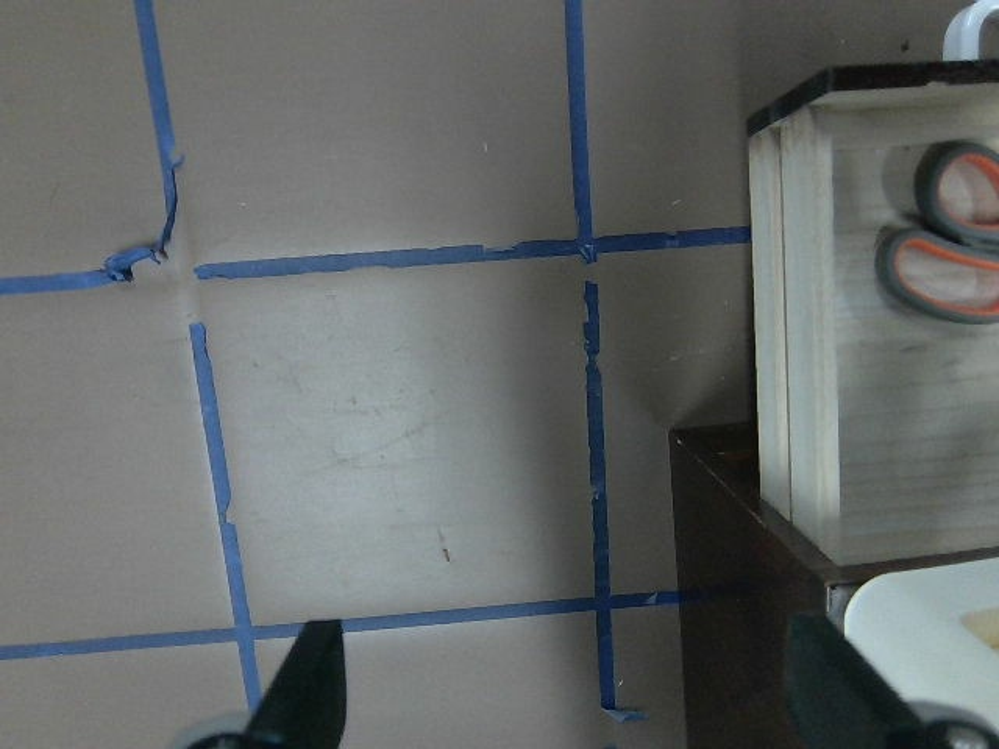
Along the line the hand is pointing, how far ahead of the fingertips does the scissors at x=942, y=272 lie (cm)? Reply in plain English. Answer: The approach depth from the fingertips to the scissors at x=942, y=272 is about 19.0 centimeters.
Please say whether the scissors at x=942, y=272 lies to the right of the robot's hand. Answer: yes
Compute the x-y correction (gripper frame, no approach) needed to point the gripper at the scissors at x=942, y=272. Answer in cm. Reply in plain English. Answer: The in-plane displacement from the gripper axis to the scissors at x=942, y=272 amounts to 19.1 centimeters to the right and 8.6 centimeters up.
